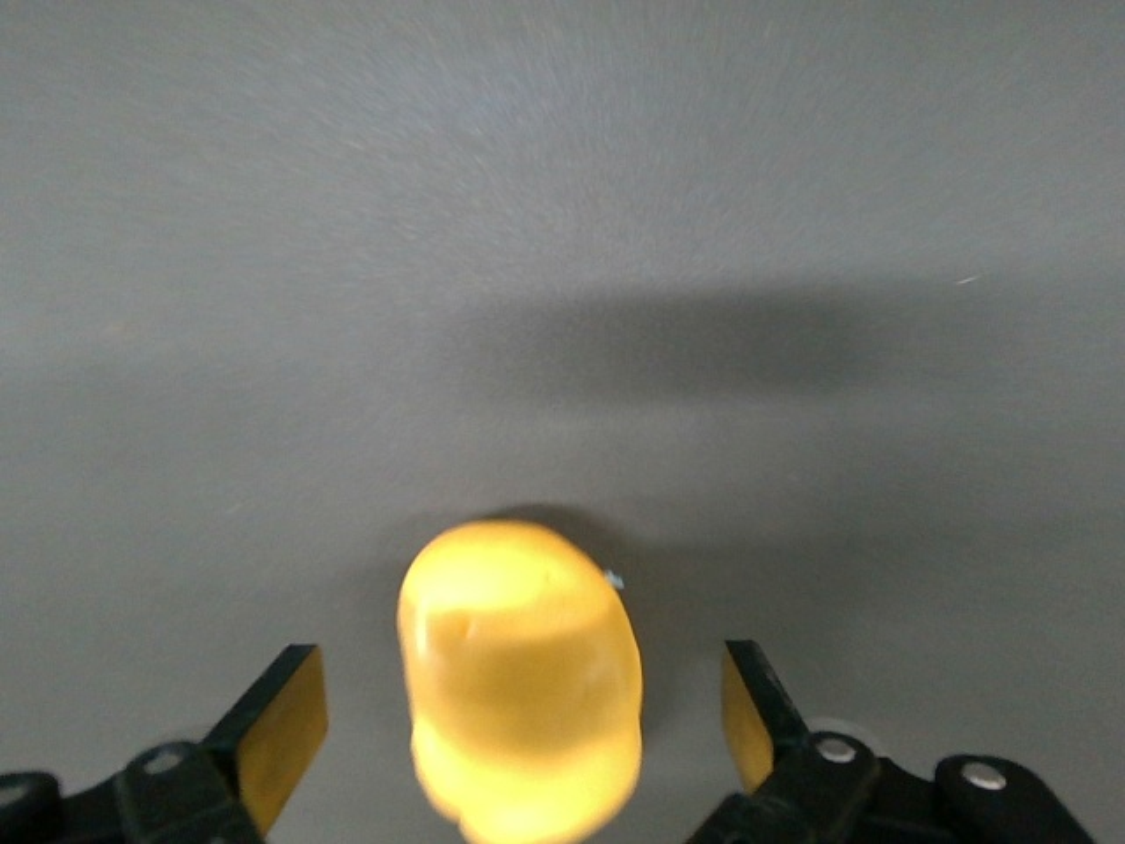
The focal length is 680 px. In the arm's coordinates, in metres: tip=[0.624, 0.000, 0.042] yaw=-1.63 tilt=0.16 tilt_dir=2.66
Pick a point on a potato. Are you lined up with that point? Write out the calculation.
Potato: pixel (519, 677)
Going straight down, the gripper lands at: (527, 675)
Gap right in the picture ≈ -0.002 m
Gap up in the picture ≈ -0.001 m
Picture right, in the arm's axes = (cos(yaw), sin(yaw)) = (cos(-1.63), sin(-1.63)) = (-0.059, -0.998)
Picture up, in the arm's axes = (-sin(yaw), cos(yaw)) = (0.998, -0.059)
Move = gap right × picture right + gap up × picture up = -0.002 × (-0.059, -0.998) + (-0.001) × (0.998, -0.059) = (-0.001, 0.002) m
Goal = tip + move = (0.624, 0.000) + (-0.001, 0.002) = (0.623, 0.002) m
Length of the move = √((-0.001)² + 0.002²) = 0.002 m
Lined up (within 0.02 m)? 0.002 < 0.02, so yes
